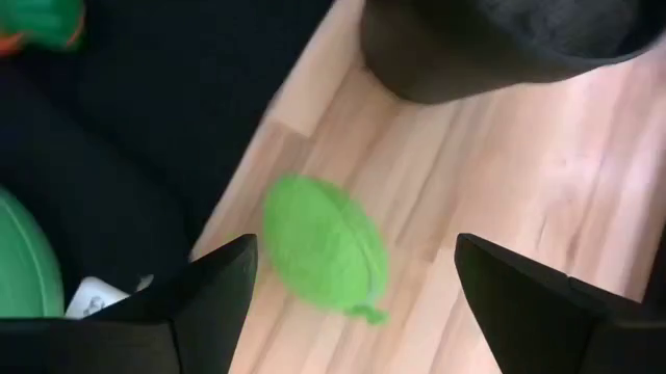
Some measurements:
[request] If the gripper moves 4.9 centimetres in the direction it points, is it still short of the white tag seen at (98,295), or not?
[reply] no
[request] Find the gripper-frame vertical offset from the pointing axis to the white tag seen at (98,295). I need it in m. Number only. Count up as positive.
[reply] -0.036
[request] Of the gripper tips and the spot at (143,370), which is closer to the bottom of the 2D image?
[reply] the spot at (143,370)
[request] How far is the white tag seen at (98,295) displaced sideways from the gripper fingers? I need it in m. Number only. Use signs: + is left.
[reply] 0.108
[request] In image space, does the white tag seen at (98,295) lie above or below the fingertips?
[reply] below
